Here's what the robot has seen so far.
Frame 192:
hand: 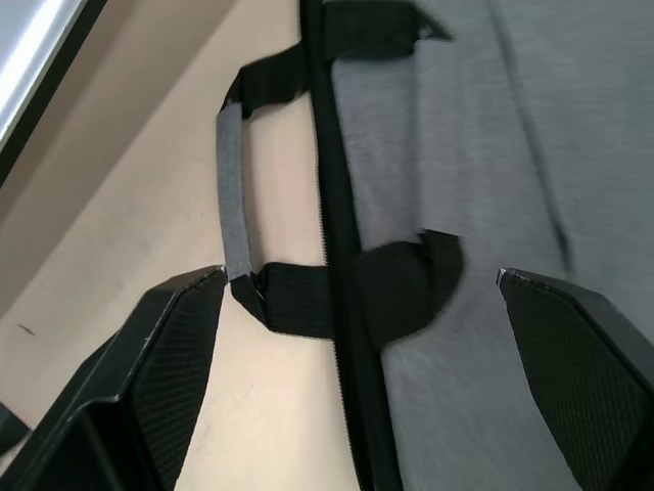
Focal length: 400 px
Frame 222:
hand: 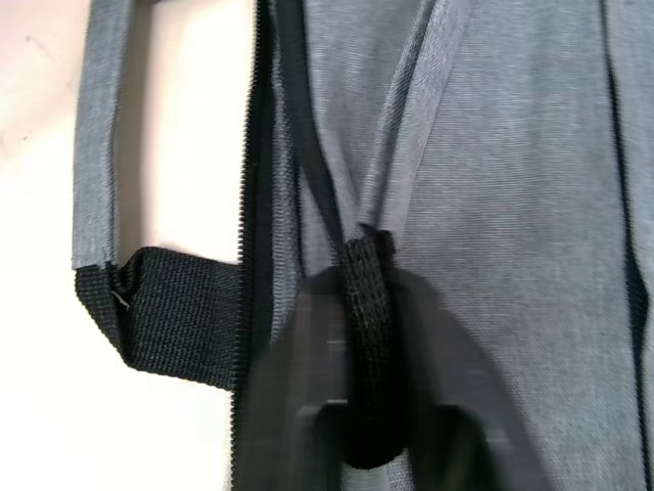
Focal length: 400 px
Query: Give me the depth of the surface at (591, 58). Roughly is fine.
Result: 13 centimeters
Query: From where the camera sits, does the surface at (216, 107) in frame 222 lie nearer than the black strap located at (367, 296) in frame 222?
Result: no
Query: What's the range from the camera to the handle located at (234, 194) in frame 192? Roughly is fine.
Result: 20 centimeters
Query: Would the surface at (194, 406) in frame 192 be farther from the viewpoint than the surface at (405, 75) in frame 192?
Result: no
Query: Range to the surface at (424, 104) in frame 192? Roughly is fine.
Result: 18 centimeters
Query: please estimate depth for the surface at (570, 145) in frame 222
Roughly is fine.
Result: 12 centimeters
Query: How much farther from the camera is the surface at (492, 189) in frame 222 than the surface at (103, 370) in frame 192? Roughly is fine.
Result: 6 centimeters
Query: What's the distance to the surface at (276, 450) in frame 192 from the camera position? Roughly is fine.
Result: 16 centimeters
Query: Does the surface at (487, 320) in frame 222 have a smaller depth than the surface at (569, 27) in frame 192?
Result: yes
